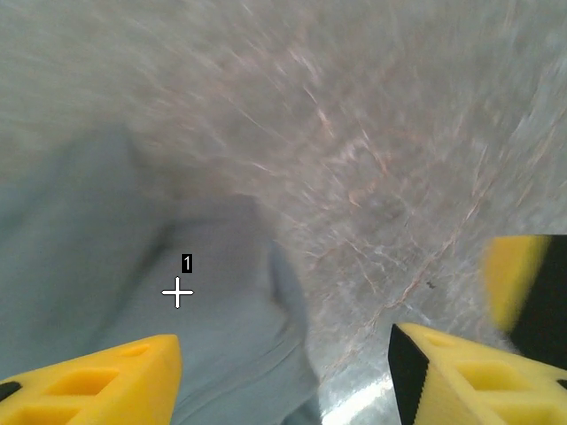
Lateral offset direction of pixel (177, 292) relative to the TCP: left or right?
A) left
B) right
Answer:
A)
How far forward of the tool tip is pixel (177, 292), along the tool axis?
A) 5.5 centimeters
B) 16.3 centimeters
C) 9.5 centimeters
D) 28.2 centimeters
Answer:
C)
